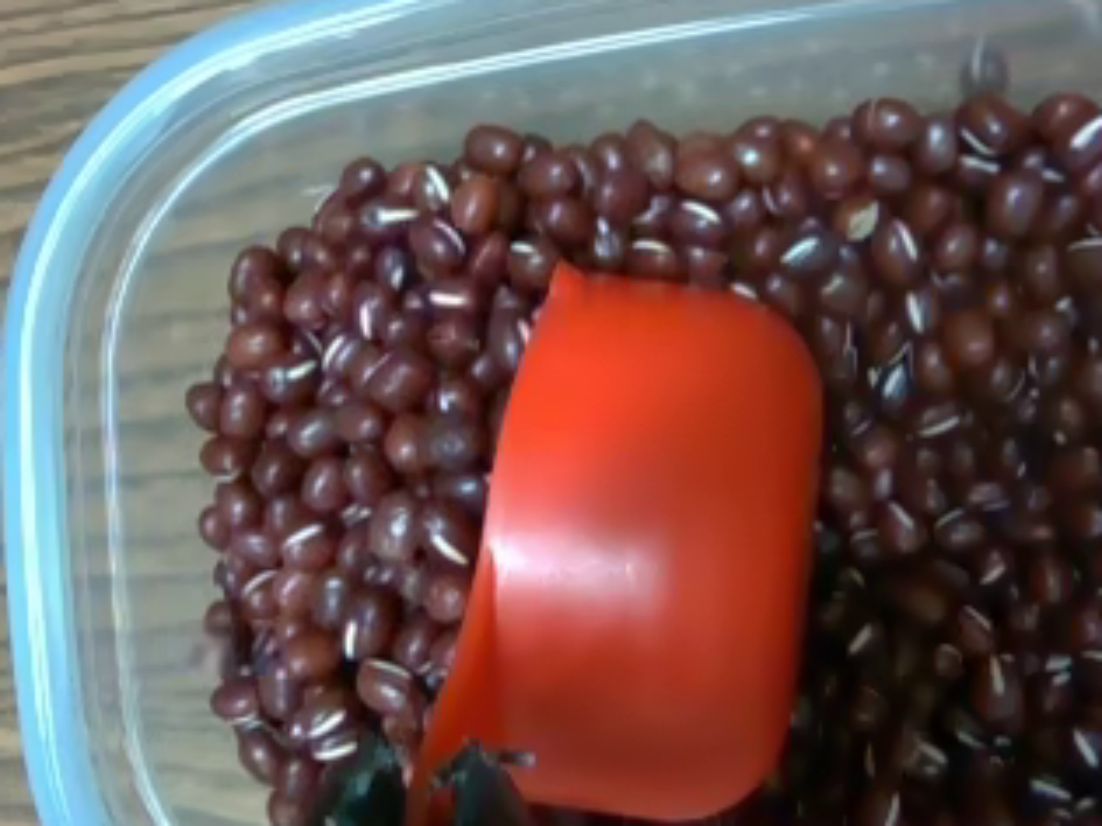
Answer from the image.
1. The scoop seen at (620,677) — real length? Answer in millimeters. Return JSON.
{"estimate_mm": 56}
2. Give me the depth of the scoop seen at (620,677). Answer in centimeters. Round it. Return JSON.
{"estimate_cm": 11}
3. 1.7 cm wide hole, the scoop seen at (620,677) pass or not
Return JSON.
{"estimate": false}
